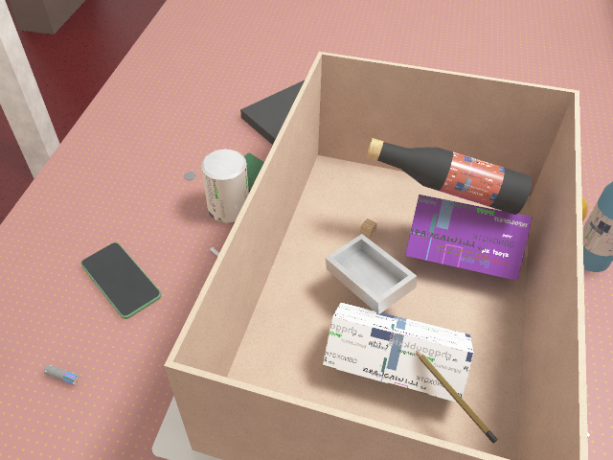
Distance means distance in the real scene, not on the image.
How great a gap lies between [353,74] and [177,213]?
383 mm

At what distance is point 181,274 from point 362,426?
1.553 feet

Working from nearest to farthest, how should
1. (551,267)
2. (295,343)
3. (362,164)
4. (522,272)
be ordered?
(551,267)
(295,343)
(522,272)
(362,164)

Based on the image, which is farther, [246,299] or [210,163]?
[210,163]

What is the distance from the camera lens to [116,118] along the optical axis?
1.209 meters

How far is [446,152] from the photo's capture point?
2.825ft

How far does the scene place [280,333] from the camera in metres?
0.869

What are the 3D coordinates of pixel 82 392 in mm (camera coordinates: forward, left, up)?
(805, 310, -225)

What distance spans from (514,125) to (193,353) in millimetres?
636

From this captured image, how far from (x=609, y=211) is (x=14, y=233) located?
945 millimetres

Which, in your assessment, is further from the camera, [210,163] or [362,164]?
[362,164]

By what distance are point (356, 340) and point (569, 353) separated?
9.81 inches

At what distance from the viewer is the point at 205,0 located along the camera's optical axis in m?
1.540

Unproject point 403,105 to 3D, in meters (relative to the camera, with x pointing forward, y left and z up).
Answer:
(1.000, -0.162, 0.207)

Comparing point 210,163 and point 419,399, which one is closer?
point 419,399

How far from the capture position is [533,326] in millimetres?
823

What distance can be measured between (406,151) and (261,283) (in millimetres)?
290

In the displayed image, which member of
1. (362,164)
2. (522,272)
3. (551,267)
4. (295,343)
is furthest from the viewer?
(362,164)

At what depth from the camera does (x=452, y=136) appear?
1019 millimetres

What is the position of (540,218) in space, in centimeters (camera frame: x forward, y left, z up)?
(93.9, -36.1, 1.7)

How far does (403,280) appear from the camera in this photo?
2.713ft

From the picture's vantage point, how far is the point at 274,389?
81.0 centimetres

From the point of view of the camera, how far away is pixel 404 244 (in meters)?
0.986
